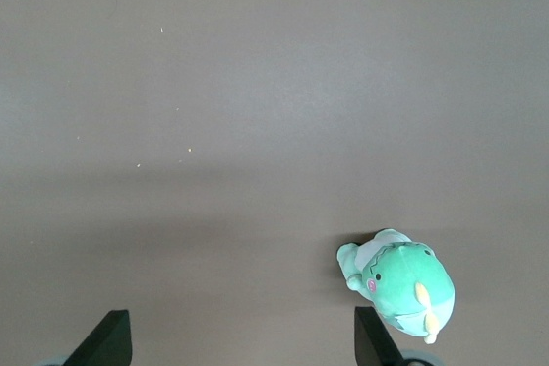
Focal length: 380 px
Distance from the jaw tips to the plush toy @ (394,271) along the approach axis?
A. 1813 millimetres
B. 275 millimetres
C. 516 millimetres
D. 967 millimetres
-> B
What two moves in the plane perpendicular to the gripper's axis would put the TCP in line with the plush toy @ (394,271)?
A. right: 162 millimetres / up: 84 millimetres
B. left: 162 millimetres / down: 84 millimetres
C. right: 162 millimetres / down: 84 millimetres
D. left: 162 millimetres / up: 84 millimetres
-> C
